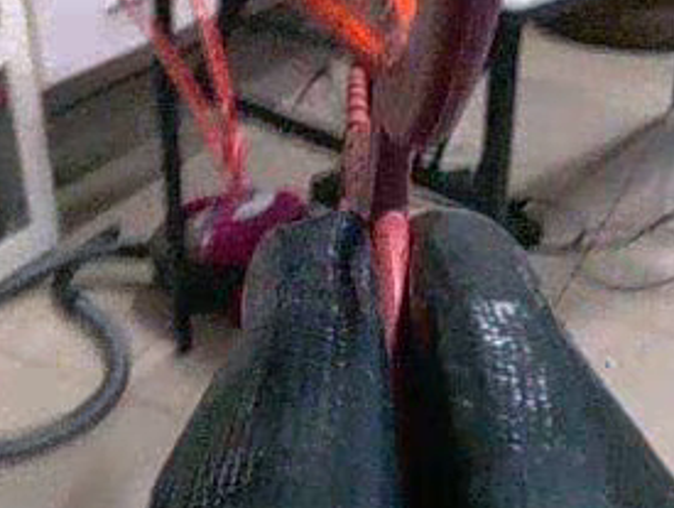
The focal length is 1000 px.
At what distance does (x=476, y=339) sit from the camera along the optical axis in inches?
2.90

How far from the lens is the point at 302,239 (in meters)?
0.089

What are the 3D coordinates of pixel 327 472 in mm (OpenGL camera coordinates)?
(-1, -13, -63)

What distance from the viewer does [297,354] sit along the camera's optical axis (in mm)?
72

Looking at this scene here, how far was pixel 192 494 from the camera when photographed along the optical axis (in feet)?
0.212

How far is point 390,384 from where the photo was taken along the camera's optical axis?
78 millimetres

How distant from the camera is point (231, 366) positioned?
7.5cm

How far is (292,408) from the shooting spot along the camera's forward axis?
68 millimetres

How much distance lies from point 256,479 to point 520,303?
26 millimetres

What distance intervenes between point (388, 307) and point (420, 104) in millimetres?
18

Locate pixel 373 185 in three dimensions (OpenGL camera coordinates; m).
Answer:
(0.003, 0.007, -0.094)

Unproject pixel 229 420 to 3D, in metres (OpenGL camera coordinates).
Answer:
(-0.007, -0.011, -0.068)

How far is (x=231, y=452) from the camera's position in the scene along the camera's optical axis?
0.066 meters

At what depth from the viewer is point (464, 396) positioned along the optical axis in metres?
0.070
